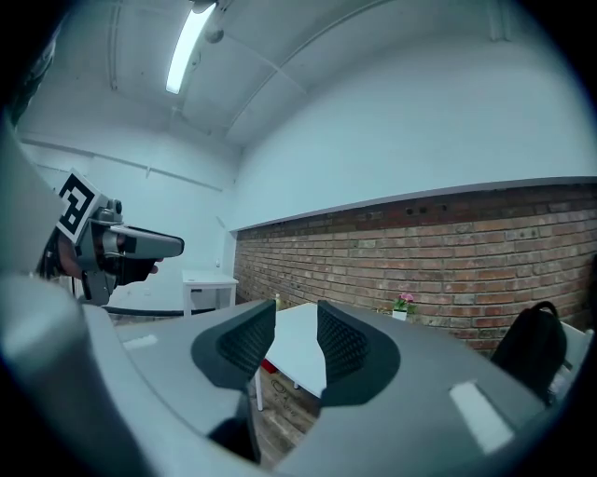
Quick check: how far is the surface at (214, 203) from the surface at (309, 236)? The Euclidean distance from the surface at (214, 203) to the surface at (309, 236) measures 1810mm.
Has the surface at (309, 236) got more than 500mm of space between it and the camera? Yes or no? Yes
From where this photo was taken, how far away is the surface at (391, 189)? The surface at (391, 189) has a depth from the camera of 628mm.
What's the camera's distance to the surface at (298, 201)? Along the camera's viewing axis, the surface at (298, 201) is 1104mm out.
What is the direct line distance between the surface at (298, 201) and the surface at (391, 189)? The segment joining the surface at (298, 201) and the surface at (391, 189) has a length of 676mm.
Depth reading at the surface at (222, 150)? The surface at (222, 150) appears at a camera distance of 2161mm.
